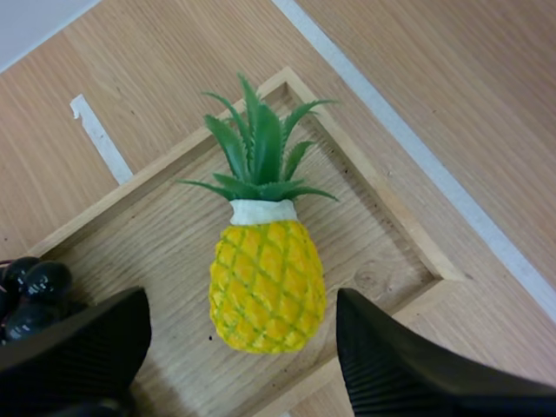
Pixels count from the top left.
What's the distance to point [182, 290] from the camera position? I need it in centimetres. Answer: 20.8 centimetres.
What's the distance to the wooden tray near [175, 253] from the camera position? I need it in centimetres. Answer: 21.2 centimetres.
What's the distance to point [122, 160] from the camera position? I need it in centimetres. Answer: 23.6 centimetres.
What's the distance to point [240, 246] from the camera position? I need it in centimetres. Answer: 15.3 centimetres.
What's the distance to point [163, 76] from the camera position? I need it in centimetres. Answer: 24.4 centimetres.
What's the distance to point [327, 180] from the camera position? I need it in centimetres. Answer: 20.9 centimetres.
